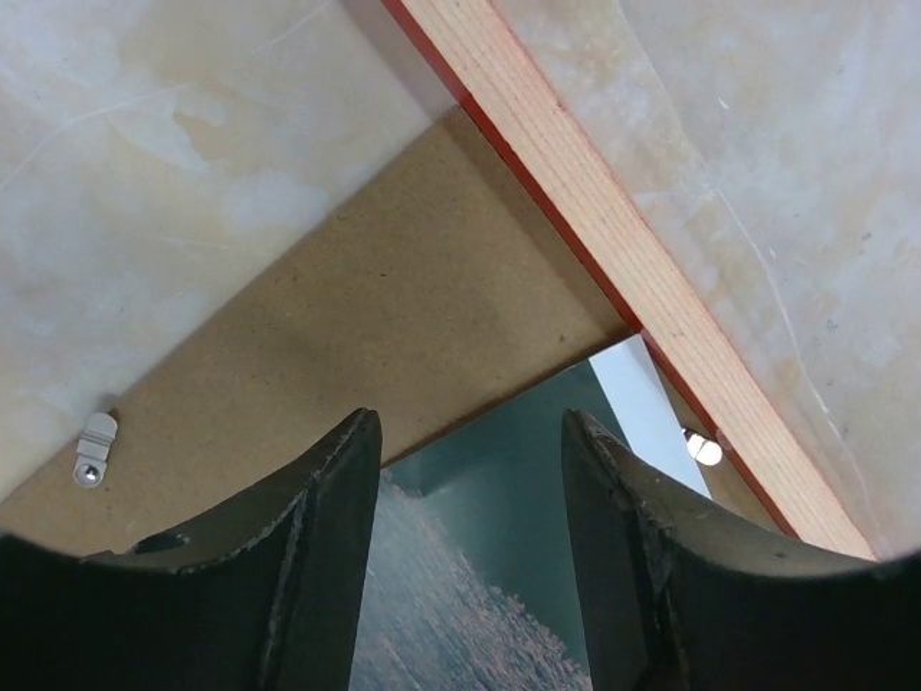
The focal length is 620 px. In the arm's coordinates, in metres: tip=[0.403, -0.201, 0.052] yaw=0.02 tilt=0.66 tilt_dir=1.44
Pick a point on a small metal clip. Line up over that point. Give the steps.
Small metal clip: at (95, 449)
Spot straight below the gripper: (456, 389)
Offset right in the picture ≈ -0.098 m
Offset up in the picture ≈ -0.012 m
Picture right, in the arm's axes = (cos(yaw), sin(yaw)) = (cos(0.02), sin(0.02)) = (1.000, 0.020)
Picture up, in the arm's axes = (-sin(yaw), cos(yaw)) = (-0.020, 1.000)
Move = offset right · picture right + offset up · picture up = -0.098 · (1.000, 0.020) + (-0.012) · (-0.020, 1.000) = (-0.098, -0.014) m
Goal = tip + move = (0.403, -0.201) + (-0.098, -0.014) = (0.305, -0.215) m
Length of the move = √((-0.098)² + (-0.014)²) = 0.099 m
Lined up to begin with (within 0.02 m)? 0.099 ≥ 0.02, so no
